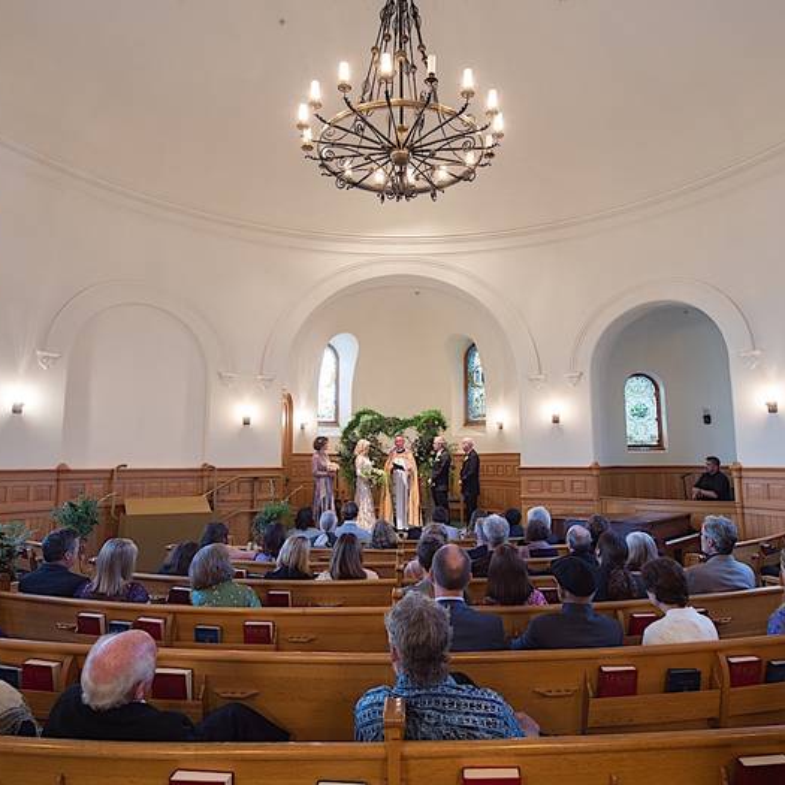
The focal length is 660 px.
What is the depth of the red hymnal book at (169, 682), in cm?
258.6
